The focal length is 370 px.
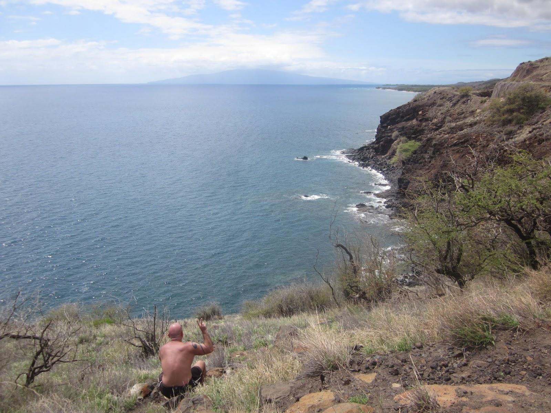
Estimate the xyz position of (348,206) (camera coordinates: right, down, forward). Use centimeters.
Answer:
(831, -2, 4206)

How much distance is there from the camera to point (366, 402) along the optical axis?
457 cm

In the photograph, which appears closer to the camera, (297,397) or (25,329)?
(297,397)

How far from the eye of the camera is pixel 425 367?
5164mm

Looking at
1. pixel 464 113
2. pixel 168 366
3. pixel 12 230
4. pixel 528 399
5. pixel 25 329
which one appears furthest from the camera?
pixel 464 113

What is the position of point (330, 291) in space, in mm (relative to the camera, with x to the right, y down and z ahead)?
(2685, 4123, 18000)

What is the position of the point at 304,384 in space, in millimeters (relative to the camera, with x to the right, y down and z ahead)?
(429, 2589, 5395)

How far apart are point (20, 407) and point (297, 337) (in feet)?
17.0

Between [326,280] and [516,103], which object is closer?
[326,280]

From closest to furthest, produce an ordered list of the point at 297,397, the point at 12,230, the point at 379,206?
1. the point at 297,397
2. the point at 12,230
3. the point at 379,206

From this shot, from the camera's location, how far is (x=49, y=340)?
281 inches

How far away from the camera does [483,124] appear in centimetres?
4122

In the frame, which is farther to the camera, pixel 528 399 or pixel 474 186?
pixel 474 186

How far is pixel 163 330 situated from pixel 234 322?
469 centimetres

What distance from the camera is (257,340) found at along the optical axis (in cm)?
948

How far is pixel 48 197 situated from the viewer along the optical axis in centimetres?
4294

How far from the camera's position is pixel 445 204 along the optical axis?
1270cm

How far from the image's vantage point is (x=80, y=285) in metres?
28.2

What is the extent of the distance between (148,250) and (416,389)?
3131 centimetres

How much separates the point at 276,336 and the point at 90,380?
4243 millimetres

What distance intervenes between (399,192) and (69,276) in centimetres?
3557

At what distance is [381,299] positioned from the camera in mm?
13539

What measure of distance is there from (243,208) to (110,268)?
16.1 m
